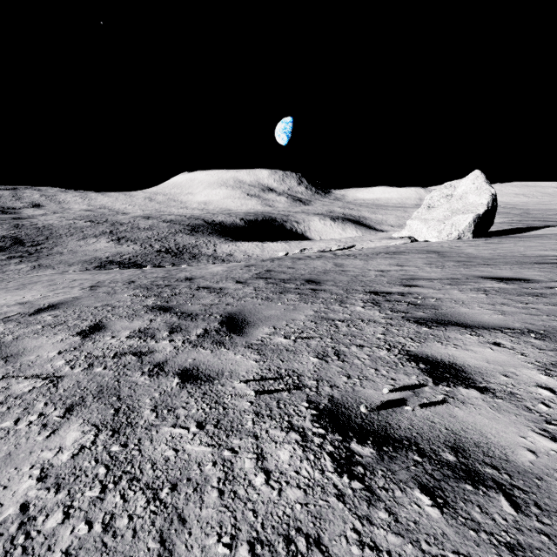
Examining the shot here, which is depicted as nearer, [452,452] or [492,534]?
[492,534]

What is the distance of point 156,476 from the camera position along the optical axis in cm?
135

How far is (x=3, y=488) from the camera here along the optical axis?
1333mm

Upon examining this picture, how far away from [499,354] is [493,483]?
4.79 ft

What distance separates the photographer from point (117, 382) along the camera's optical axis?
230 centimetres

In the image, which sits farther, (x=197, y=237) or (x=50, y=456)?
(x=197, y=237)

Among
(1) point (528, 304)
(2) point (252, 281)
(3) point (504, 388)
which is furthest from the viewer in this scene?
(2) point (252, 281)

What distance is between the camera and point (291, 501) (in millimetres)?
1188

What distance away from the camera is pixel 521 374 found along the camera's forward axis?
2045mm

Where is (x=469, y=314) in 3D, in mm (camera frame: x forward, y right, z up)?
(3447, 2365, -447)

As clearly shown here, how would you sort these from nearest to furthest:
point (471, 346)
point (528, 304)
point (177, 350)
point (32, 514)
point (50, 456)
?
point (32, 514) < point (50, 456) < point (471, 346) < point (177, 350) < point (528, 304)

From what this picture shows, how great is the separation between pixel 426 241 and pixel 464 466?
25.6 meters

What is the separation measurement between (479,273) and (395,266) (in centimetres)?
304

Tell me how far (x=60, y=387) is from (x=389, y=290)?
5.29m

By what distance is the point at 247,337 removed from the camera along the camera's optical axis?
10.4 ft

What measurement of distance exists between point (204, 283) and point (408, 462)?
7034 mm

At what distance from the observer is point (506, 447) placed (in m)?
1.43

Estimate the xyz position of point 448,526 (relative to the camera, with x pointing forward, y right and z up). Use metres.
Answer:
(1.06, 0.65, -0.95)

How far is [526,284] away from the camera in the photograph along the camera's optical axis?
5117mm

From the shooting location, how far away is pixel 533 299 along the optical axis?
398cm

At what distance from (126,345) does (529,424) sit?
3487 millimetres

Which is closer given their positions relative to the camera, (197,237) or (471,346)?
(471,346)

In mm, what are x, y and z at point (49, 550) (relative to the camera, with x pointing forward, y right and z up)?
(1048, -863, -1023)
